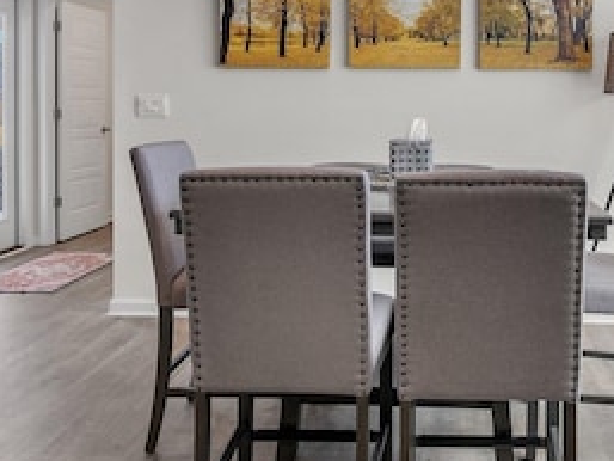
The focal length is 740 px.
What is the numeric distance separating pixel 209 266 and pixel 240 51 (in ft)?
8.00

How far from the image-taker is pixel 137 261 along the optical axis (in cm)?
431

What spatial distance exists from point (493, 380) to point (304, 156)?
8.10 ft

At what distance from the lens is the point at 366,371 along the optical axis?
1.82m

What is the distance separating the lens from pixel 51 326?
4258mm

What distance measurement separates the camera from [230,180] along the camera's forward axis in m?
1.73

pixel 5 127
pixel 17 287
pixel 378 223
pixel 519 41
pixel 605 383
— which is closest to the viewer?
pixel 378 223

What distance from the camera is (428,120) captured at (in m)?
3.88

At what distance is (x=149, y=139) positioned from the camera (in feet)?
13.8

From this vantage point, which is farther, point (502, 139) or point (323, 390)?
point (502, 139)

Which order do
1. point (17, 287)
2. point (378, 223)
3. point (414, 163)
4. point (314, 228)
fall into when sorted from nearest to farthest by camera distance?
point (314, 228), point (378, 223), point (414, 163), point (17, 287)

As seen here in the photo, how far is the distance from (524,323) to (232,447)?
907mm

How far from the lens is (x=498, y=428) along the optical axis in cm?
222

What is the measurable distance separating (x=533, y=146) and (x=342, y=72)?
3.61ft

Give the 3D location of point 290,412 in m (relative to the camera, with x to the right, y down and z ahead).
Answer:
(-0.04, 0.56, 2.50)

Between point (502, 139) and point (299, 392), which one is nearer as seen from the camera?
point (299, 392)

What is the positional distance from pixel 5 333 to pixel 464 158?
2504 mm

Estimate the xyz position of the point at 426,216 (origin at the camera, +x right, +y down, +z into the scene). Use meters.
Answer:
(0.27, -0.03, 1.65)

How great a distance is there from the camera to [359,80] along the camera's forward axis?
3.93m

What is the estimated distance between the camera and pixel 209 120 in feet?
13.6

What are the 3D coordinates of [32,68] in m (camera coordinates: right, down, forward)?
(-2.13, -1.31, 6.18)

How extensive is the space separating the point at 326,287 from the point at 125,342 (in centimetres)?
234

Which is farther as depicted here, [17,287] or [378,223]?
[17,287]
